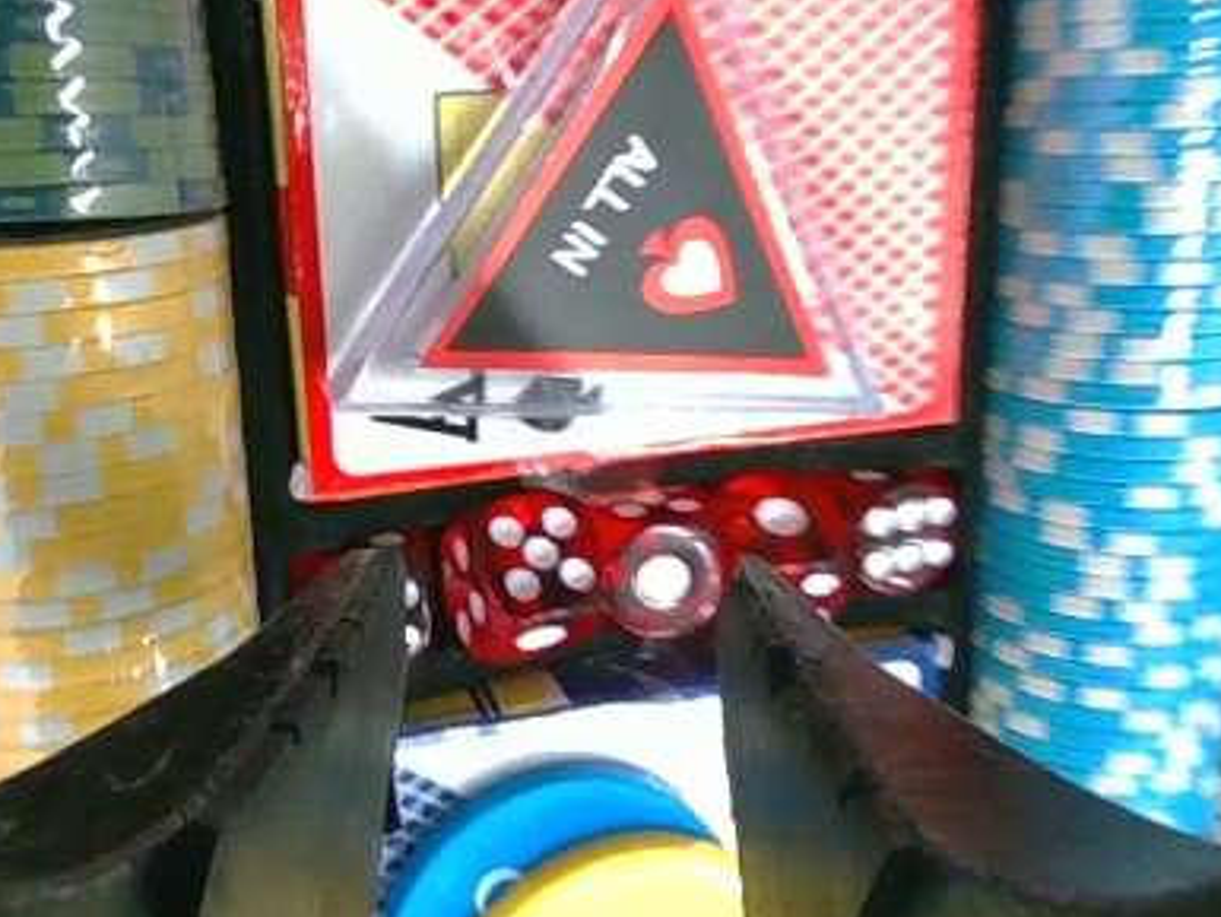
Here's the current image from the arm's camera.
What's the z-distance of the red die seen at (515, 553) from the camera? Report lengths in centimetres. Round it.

18 cm

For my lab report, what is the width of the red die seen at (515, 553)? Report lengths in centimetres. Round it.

2 cm

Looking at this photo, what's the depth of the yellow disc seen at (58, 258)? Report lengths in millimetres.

134 mm

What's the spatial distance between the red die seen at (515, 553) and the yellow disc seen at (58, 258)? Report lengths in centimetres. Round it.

7 cm

